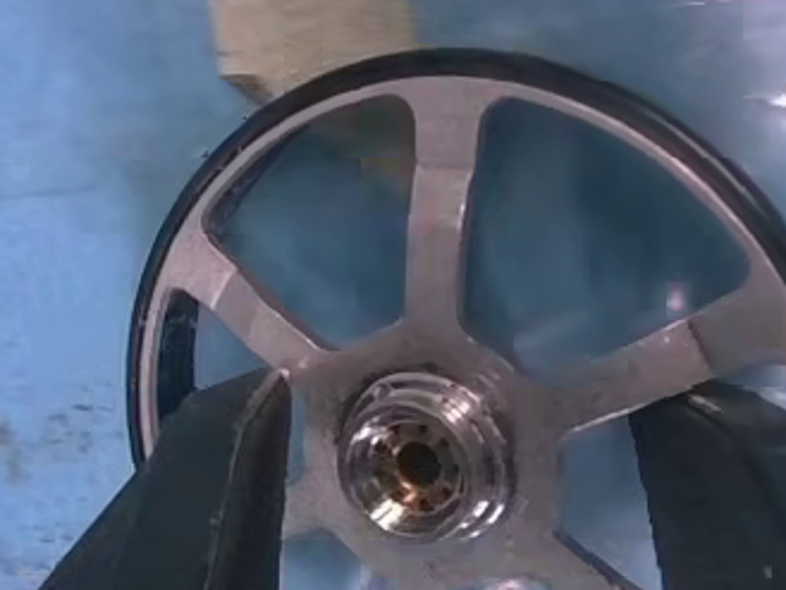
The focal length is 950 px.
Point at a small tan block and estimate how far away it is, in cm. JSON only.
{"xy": [306, 22], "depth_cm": 11.3}
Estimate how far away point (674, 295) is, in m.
0.121
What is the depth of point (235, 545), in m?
0.073
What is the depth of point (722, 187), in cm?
10.3
